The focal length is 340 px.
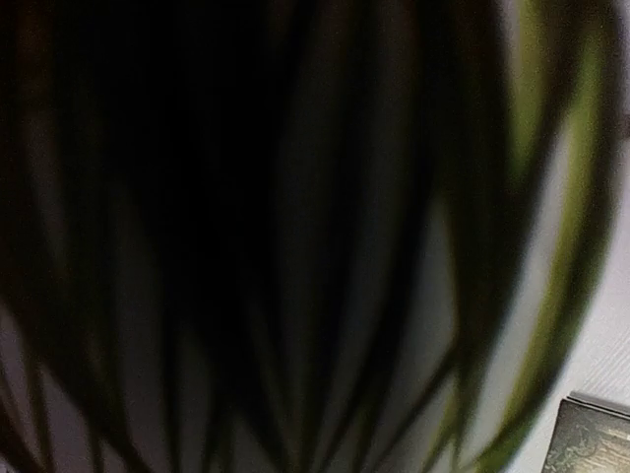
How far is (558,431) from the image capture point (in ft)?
0.75

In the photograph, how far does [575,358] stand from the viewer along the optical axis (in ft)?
0.77

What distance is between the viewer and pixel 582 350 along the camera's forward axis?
0.23 m

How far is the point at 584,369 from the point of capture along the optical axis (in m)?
0.22

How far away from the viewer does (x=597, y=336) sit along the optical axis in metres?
0.22

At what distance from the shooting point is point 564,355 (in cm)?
24.8
